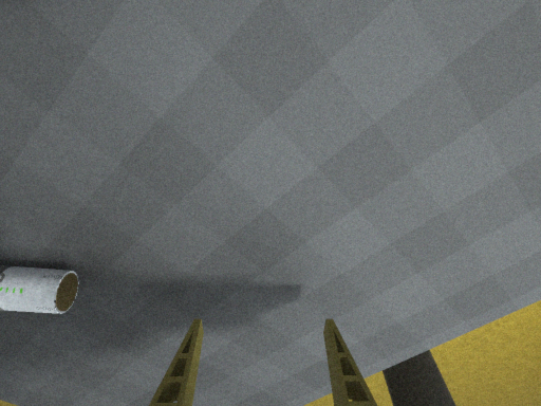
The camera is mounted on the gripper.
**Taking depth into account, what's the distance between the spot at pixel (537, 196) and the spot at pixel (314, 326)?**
116 mm.

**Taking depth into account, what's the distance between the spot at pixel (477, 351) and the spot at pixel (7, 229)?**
2010 mm.

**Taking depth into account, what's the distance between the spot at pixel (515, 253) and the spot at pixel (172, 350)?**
182 mm.

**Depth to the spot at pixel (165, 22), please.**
89 mm.

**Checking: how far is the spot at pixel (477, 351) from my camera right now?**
1582 mm.

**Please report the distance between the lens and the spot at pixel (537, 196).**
123 mm.

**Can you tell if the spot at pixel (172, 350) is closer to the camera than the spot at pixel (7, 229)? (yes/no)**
No.

